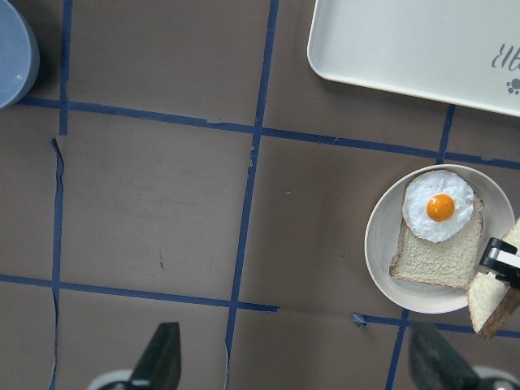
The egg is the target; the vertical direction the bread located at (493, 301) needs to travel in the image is up.
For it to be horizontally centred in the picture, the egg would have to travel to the left.
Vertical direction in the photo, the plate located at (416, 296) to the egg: up.
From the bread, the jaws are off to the left as seen in the photo.
